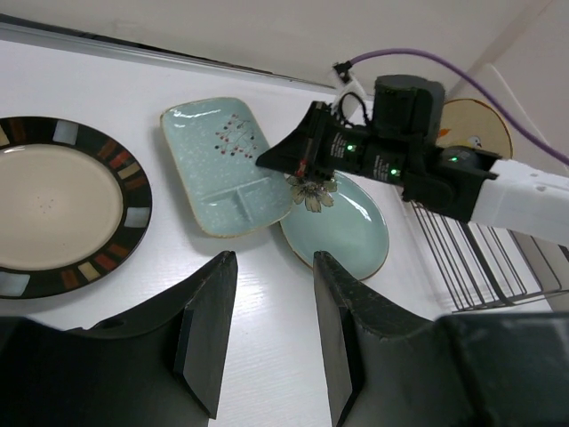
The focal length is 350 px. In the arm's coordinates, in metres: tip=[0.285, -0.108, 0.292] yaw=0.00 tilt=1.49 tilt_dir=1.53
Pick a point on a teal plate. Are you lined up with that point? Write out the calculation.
Teal plate: at (216, 140)
Spot straight below the gripper: (174, 369)
Error right in the picture ≈ 0.002 m
Error up in the picture ≈ 0.289 m
Picture right, in the arm's axes = (cos(yaw), sin(yaw)) = (cos(0.00), sin(0.00)) = (1.000, 0.000)
Picture up, in the arm's axes = (-sin(yaw), cos(yaw)) = (0.000, 1.000)
Move = error right × picture right + error up × picture up = 0.002 × (1.000, 0.000) + 0.289 × (0.000, 1.000) = (0.002, 0.289) m
New position = tip + move = (0.285, -0.108) + (0.002, 0.289) = (0.287, 0.181) m
Length of the move = √(0.002² + 0.289²) = 0.289 m
Lined up (within 0.02 m)? 0.289 ≥ 0.02, so no
